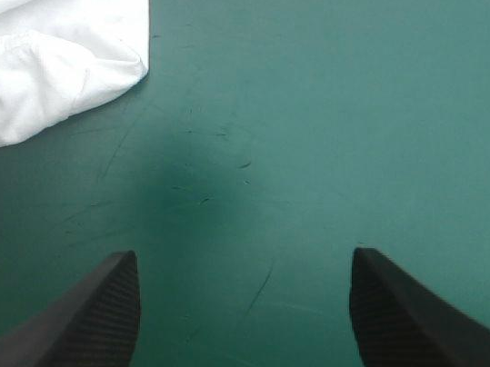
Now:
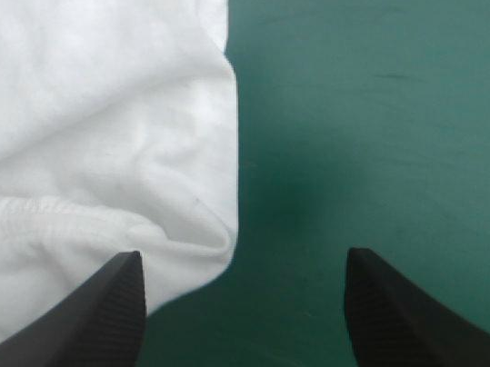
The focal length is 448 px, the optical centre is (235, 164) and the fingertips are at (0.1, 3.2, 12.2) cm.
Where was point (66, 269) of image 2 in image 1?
[45, 71]
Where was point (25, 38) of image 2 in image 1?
out of view
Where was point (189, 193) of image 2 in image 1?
[116, 36]
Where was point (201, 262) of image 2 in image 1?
[118, 69]
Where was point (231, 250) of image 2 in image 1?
[141, 64]
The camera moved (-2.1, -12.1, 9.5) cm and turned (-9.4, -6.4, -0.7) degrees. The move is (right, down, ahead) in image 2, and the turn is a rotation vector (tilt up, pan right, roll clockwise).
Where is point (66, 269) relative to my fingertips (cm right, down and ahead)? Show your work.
In image 1: (45, 71)
Lens distortion: small
With the camera's turn undone = (45, 71) rotated by (9.4, 6.4, 0.7) degrees = (96, -6)
Disparity in y = -6 - 269 = -275 px
Pixels from centre = -6 - 164 = -170 px
Depth = (focal length * move down - pixels from centre * move ahead) / disparity = (448 * (-12.1) - (-170) * 9.5) / (-275) = (-5420.8 - (-1615)) / (-275) = -3805.8 / (-275) = 13.8 cm
Right of the camera = (x - centre x) * depth / focal length = (66 - 235) * 13.8 / 448 = -5.2 cm
Down from the camera = (y - centre y) * depth / focal length = (269 - 164) * 13.8 / 448 = 3.2 cm
Offset = (right, down, depth) - fingertips = (-5.2, 3.2, 13.8) - (0.1, 3.2, 12.2) = (-5.3, 0.0, 1.6) cm
Is that point where the fingertips would close? no
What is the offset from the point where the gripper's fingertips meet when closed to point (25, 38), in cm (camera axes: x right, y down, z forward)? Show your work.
In image 1: out of view, so can't triangulate
Depth by eye ~ 14.0 cm
Right of the camera = (x - centre x) * depth / focal length = (25 - 235) * 14.0 / 448 = -6.6 cm
Down from the camera = (y - centre y) * depth / focal length = (38 - 164) * 14.0 / 448 = -3.9 cm
Offset = (right, down, depth) - fingertips = (-6.6, -3.9, 14.0) - (0.1, 3.2, 12.2) = (-6.7, -7.1, 1.8) cm
Is that point where the fingertips would close? no
